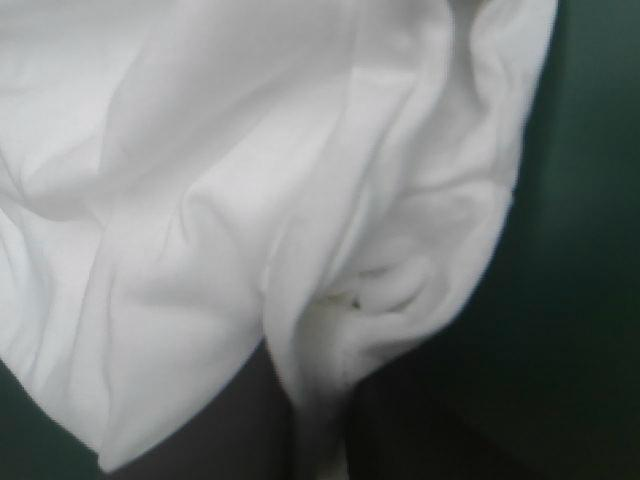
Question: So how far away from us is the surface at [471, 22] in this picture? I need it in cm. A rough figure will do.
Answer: 9

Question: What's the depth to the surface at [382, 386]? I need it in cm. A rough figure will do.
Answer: 8

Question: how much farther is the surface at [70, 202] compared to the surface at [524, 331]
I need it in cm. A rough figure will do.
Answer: 5

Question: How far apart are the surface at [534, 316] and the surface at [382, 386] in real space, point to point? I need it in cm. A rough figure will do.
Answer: 3

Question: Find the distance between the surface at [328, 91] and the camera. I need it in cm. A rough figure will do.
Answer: 11

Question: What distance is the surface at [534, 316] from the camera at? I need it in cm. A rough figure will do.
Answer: 10

